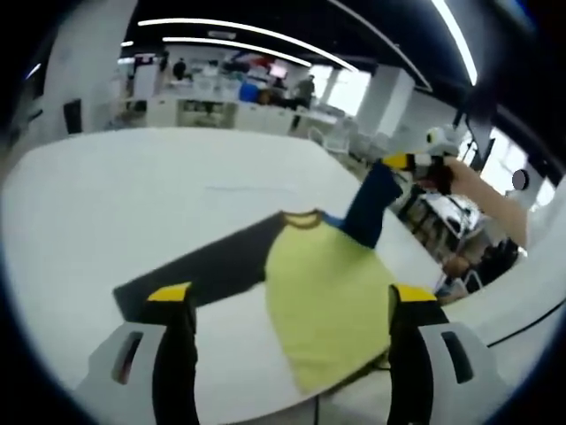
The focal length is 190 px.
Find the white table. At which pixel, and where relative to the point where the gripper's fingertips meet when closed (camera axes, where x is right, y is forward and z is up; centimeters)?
(133, 195), offset (-44.2, 26.6, 8.4)

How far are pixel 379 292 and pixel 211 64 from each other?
6444 millimetres

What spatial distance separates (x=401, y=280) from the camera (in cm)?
45.7

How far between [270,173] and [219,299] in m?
0.514

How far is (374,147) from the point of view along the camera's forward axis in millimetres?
3216

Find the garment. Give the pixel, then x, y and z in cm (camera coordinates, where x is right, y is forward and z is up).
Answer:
(328, 301), at (7.8, 35.2, -19.6)

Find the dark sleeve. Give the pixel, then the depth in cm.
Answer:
(199, 269), 32.1 cm

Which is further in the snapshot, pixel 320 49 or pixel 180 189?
pixel 320 49

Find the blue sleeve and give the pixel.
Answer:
(371, 204)

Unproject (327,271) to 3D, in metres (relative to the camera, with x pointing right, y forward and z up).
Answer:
(0.086, 0.417, -0.150)

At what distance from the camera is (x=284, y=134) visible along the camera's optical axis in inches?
99.06

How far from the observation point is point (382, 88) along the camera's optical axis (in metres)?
3.344

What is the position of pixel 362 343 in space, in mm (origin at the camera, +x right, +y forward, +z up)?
(142, 283, -270)

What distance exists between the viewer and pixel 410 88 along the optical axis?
3.201 meters

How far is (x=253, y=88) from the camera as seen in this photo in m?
2.064

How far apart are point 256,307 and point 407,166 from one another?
37.9cm

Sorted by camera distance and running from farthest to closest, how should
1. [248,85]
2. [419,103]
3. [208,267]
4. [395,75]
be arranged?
[419,103] → [395,75] → [248,85] → [208,267]

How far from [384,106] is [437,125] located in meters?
1.583

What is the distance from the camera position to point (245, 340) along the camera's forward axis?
24.5 cm

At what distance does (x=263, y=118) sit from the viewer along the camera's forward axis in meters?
2.243

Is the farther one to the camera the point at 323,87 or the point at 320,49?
the point at 323,87
